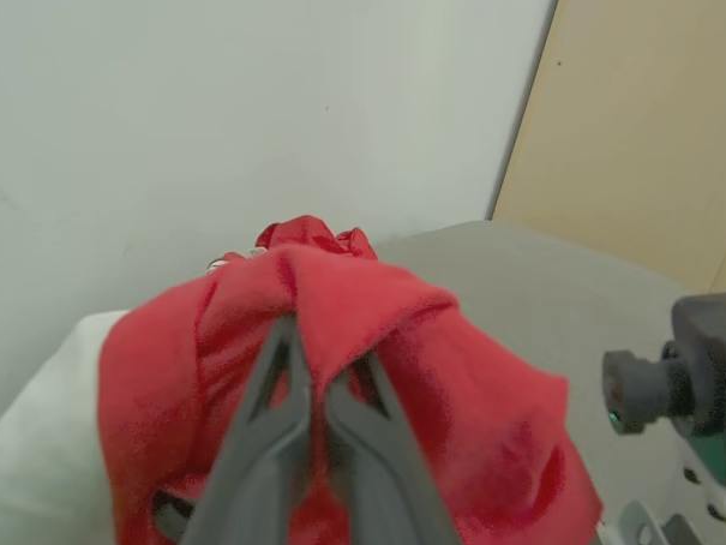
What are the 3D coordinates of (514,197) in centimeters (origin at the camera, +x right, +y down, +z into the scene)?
(38.6, -19.4, 157.7)

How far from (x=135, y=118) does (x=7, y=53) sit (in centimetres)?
16.6

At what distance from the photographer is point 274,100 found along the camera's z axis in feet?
2.899

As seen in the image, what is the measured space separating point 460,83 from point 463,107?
0.222ft

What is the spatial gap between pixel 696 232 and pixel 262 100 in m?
0.905

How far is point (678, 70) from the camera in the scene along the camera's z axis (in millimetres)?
1283

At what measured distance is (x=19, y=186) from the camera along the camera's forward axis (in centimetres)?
60.5

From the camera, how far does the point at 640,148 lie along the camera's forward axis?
1.377 metres

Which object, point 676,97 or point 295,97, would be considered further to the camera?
point 676,97

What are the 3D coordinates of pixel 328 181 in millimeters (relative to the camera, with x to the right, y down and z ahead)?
(-65, -165, 1071)

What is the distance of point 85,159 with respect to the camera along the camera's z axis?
2.167 feet

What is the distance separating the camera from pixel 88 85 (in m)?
0.634

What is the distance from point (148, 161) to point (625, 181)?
1047 millimetres

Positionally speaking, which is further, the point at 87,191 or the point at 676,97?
the point at 676,97

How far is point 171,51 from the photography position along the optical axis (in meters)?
0.708

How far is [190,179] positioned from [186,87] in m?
0.125

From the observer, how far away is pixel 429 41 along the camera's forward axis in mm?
1176

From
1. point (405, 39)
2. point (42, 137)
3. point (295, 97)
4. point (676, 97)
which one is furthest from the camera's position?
point (676, 97)

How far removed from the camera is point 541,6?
1.558 m

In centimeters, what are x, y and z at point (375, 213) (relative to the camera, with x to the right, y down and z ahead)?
(2.2, -12.3, 123.4)

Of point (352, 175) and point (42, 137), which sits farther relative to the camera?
point (352, 175)

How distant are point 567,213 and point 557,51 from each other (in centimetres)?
39.6

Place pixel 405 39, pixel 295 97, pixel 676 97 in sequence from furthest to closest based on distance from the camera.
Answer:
pixel 676 97 → pixel 405 39 → pixel 295 97
